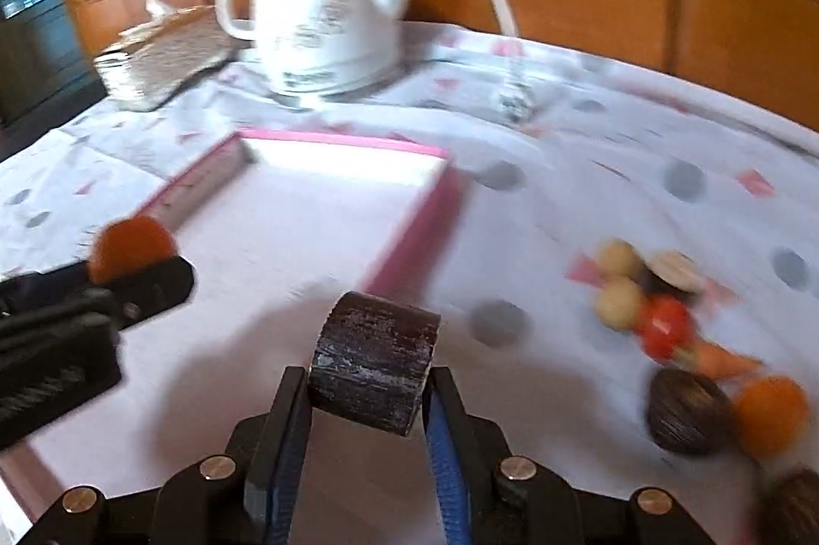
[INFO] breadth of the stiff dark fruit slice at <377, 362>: 0.029 metres
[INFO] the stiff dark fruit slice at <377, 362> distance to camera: 0.111 metres
